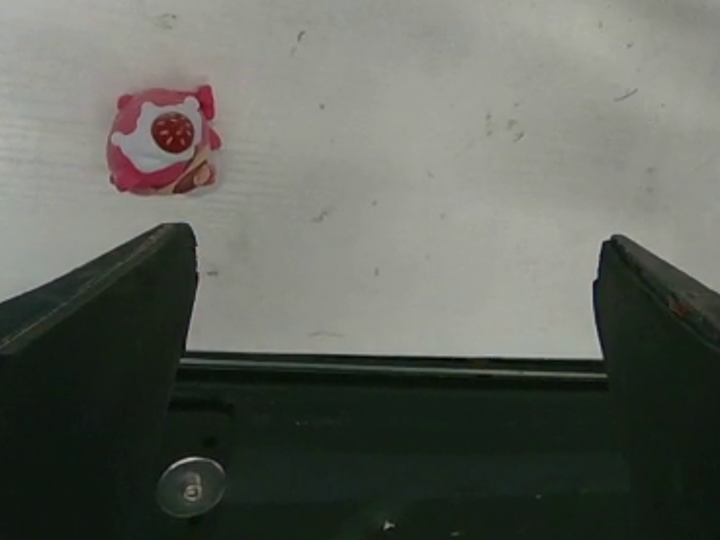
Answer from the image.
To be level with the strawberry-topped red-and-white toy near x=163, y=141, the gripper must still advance 0.076m.
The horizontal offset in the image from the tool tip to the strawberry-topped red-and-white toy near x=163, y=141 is 0.077m left.
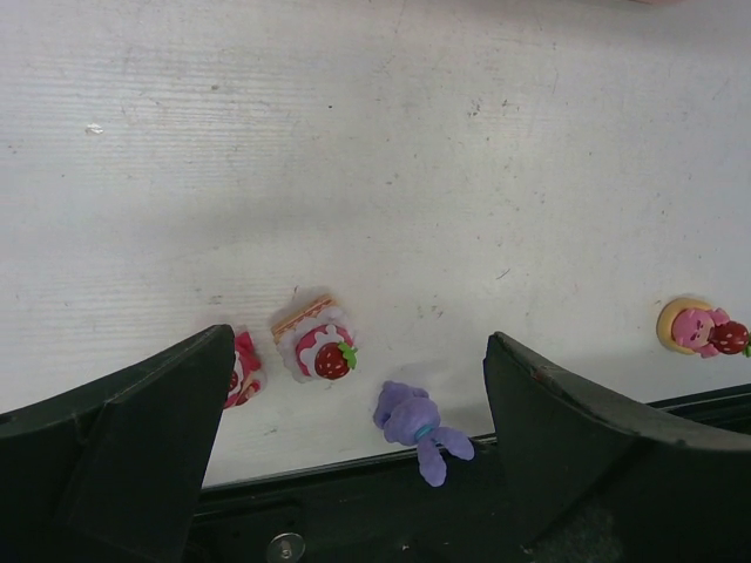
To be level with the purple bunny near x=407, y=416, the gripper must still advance 0.049m.
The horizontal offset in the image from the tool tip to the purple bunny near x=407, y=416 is 0.028m right.
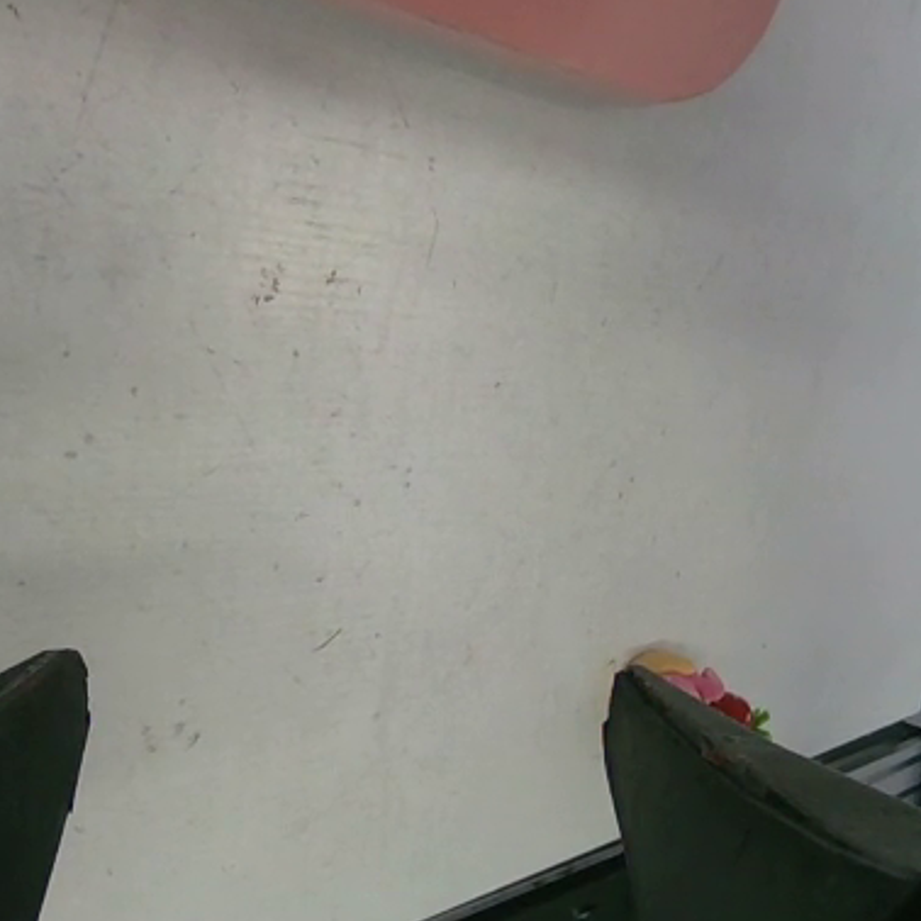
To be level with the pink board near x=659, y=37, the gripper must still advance 0.292m.
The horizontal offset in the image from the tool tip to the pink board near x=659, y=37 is 0.104m right.
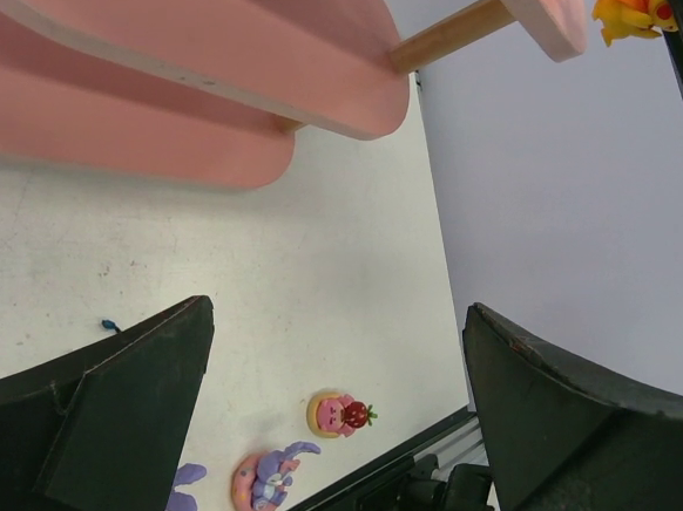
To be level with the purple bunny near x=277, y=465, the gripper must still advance 0.040m.
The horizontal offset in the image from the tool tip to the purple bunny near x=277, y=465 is 0.066m left.
